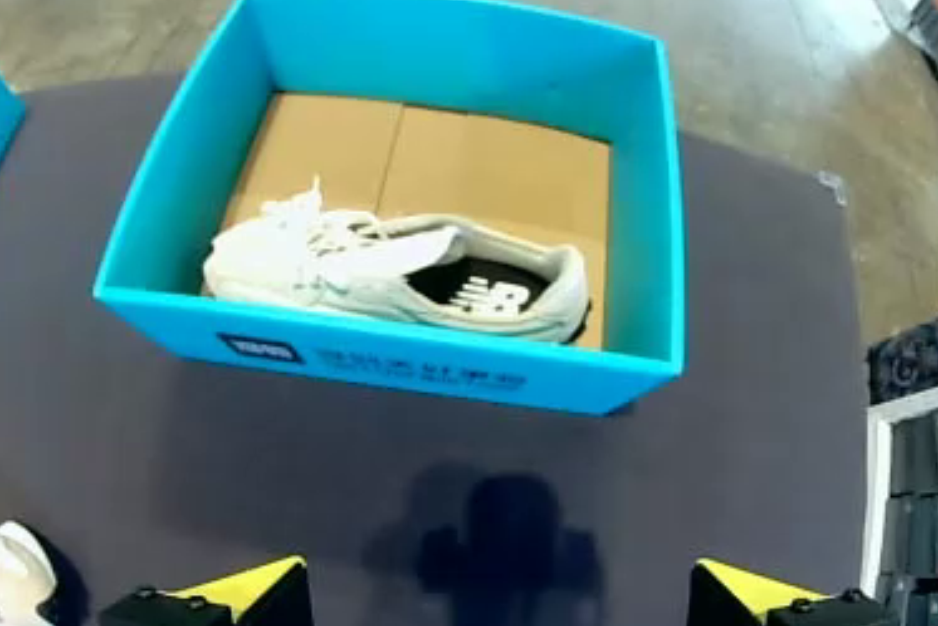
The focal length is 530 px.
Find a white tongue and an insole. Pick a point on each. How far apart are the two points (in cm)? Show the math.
White tongue: at (403, 255), depth ≈ 31.7 cm
Insole: at (471, 285), depth ≈ 39.0 cm
Gap across the image ≈ 3.9 cm
Depth gap = 39.0 - 31.7 = 7.3 cm
Distance = √(gap across the image² + depth gap²) = √(3.9² + 7.3²) = 8.3 cm
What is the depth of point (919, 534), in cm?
100.8
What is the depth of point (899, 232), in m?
1.629
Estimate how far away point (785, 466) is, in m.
0.449
